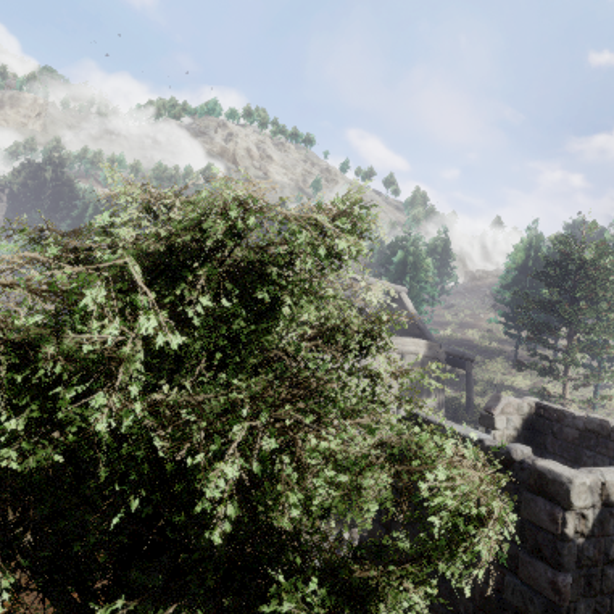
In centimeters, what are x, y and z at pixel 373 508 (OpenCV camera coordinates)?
(51, 143, 391)

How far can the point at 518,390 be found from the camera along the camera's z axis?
3502 cm

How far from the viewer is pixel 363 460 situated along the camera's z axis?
441 cm

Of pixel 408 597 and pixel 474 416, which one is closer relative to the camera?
pixel 408 597

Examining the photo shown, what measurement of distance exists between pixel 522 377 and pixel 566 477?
111ft

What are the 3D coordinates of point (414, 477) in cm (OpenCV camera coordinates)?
(88, 132, 418)

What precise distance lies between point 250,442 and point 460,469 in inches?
67.6

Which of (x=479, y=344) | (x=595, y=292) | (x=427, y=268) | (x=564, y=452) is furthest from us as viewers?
(x=479, y=344)

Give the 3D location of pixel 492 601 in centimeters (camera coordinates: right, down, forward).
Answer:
(297, 456, 843)

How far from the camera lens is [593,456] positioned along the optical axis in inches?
504

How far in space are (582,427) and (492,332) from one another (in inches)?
1877

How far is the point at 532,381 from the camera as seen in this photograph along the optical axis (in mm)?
37845

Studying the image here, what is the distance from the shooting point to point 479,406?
29.8 m

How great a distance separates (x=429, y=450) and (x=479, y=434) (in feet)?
17.0

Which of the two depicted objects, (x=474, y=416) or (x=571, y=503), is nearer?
(x=571, y=503)

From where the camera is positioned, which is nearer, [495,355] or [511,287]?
[511,287]

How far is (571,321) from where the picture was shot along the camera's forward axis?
77.0 feet

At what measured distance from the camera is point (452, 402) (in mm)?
30098

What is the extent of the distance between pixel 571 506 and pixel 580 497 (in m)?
0.23

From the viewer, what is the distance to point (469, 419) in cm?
2734

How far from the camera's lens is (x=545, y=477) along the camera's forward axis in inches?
302

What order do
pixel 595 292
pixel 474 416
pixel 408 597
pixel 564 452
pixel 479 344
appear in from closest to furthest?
pixel 408 597
pixel 564 452
pixel 595 292
pixel 474 416
pixel 479 344

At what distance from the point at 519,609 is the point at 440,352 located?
1938 cm
